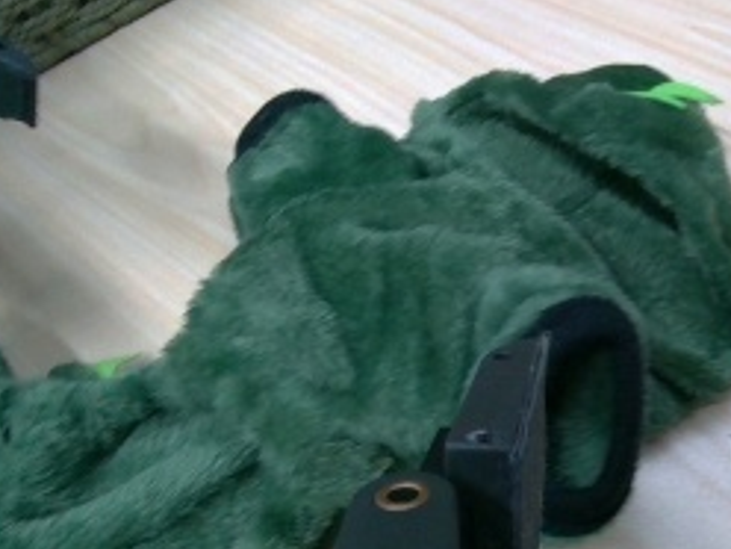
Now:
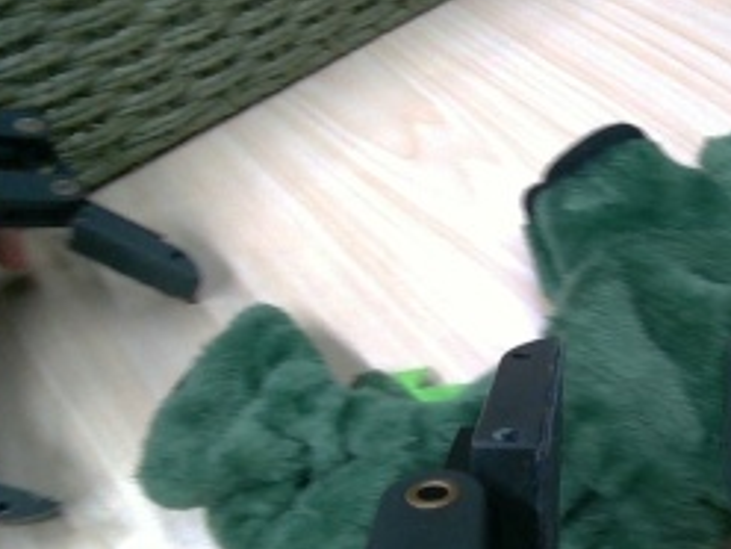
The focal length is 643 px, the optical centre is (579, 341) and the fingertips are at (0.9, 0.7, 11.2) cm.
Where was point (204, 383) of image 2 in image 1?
out of view
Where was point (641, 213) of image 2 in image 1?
[313, 175]
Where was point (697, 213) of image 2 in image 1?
[367, 168]
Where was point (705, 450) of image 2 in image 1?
[354, 388]
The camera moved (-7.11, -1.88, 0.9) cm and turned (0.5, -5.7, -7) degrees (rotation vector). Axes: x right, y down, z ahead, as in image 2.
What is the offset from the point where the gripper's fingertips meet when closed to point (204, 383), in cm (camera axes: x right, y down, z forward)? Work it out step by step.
In image 1: out of view, so can't triangulate
Depth ≈ 18.0 cm
Right of the camera = (x - centre x) × depth / focal length = (204 - 579) × 18.0 / 643 = -10.5 cm
Down from the camera = (y - centre y) × depth / focal length = (383 - 341) × 18.0 / 643 = 1.2 cm
From the fingertips = (right, down, depth) - fingertips = (-10.5, 1.2, 18.0) - (0.9, 0.7, 11.2) = (-11.4, 0.5, 6.8) cm
Between the fingers? no
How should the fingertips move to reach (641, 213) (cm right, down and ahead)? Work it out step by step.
In image 1: (313, 175)
Lens distortion: small
Without the rotation = (313, 175) rotated by (-0.5, 5.7, 7) degrees = (406, 160)
Disparity in x = 406 - 641 = -235 px
Pixels from centre = 406 - 579 = -173 px
Depth = (focal length × move right - pixels from centre × move ahead) / disparity = (643 × (-7.11) - (-173) × 0.9) / (-235) = (-4571.73 - (-155.7)) / (-235) = -4416.03 / (-235) = 18.8 cm
Right of the camera = (x - centre x) × depth / focal length = (641 - 579) × 18.8 / 643 = 1.8 cm
Down from the camera = (y - centre y) × depth / focal length = (213 - 341) × 18.8 / 643 = -3.7 cm
From the fingertips = (right, down, depth) - fingertips = (1.8, -3.7, 18.8) - (0.9, 0.7, 11.2) = (0.9, -4.4, 7.6) cm
Between the fingers? no
